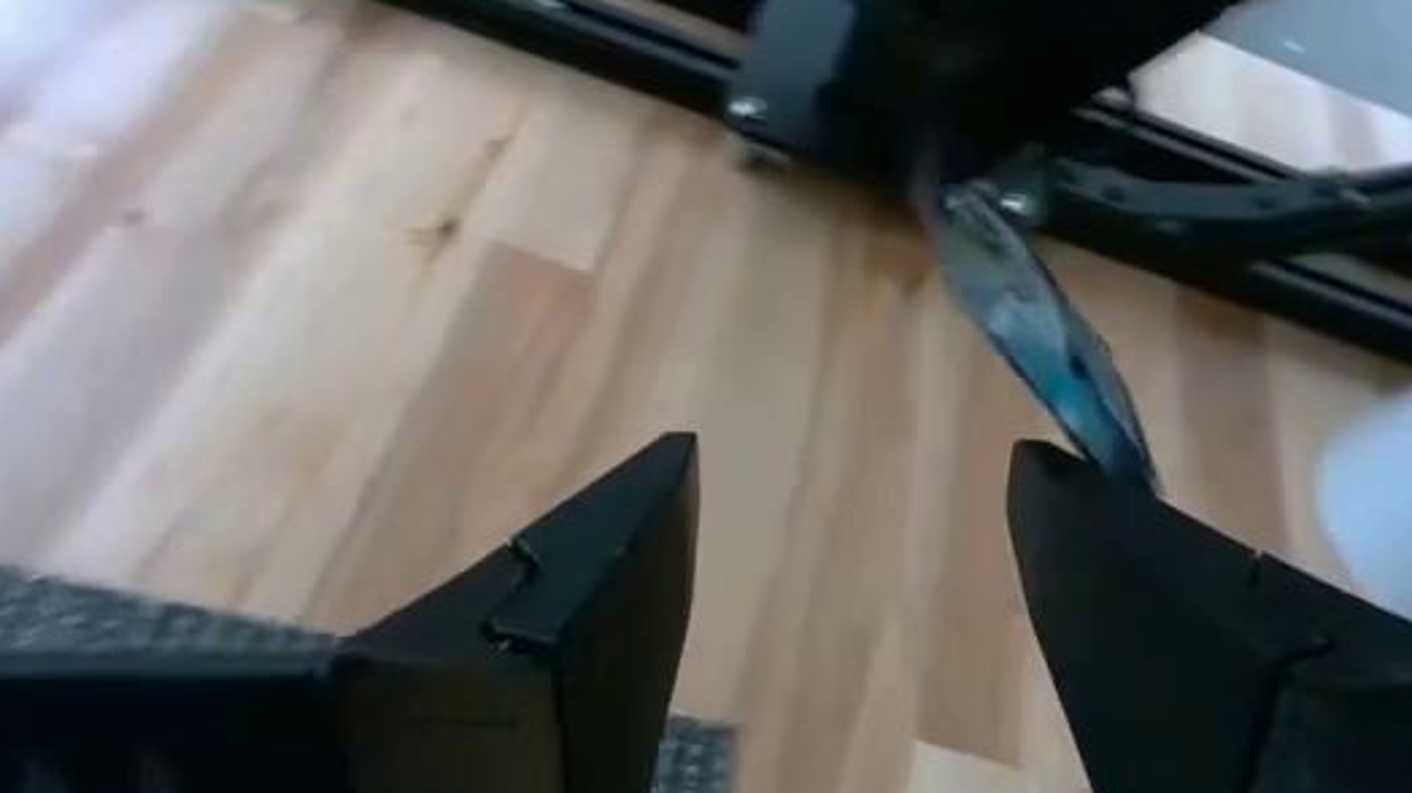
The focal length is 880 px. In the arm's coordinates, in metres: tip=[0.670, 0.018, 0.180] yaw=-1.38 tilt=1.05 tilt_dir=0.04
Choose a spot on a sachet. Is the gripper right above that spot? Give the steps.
Sachet: pixel (1032, 325)
Where the gripper would land: (685, 759)
Offset right in the image ≈ 0.012 m
Offset up in the image ≈ 0.012 m
Image right, in the arm's axes = (cos(yaw), sin(yaw)) = (cos(-1.38), sin(-1.38)) = (0.190, -0.982)
Image up, in the arm's axes = (-sin(yaw), cos(yaw)) = (0.982, 0.190)
Move = offset right × image right + offset up × image up = 0.012 × (0.190, -0.982) + 0.012 × (0.982, 0.190) = (0.014, -0.010) m
New position = tip + move = (0.670, 0.018) + (0.014, -0.010) = (0.684, 0.008) m
Length of the move = √(0.014² + (-0.010)²) = 0.017 m
Lined up (within 0.02 m)? 0.017 < 0.02, so yes
